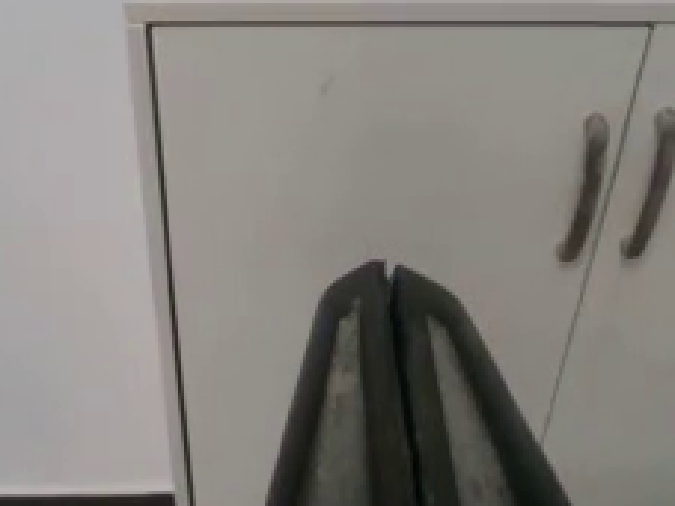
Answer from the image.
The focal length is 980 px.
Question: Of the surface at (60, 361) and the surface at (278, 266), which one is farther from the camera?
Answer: The surface at (60, 361)

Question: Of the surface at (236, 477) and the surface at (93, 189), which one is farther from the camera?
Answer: The surface at (93, 189)

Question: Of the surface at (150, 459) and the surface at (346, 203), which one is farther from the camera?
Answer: The surface at (150, 459)

